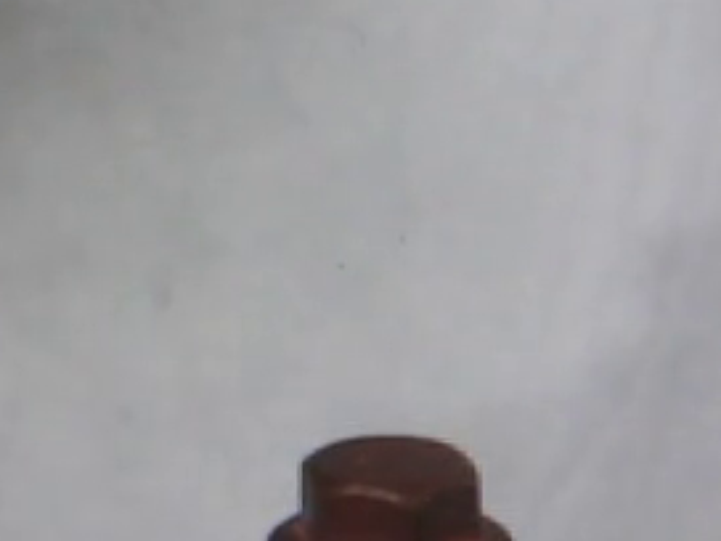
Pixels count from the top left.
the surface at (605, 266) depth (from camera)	22.9 cm
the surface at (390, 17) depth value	23.3 cm
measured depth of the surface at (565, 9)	23.3 cm
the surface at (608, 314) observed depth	22.8 cm
